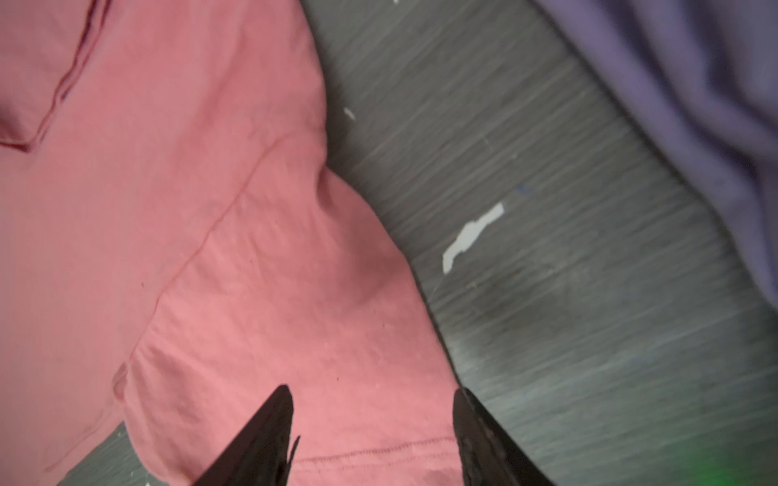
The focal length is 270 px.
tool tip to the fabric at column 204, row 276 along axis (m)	0.070
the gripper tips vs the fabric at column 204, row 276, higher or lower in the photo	lower
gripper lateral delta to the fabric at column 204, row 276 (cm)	9.5 left
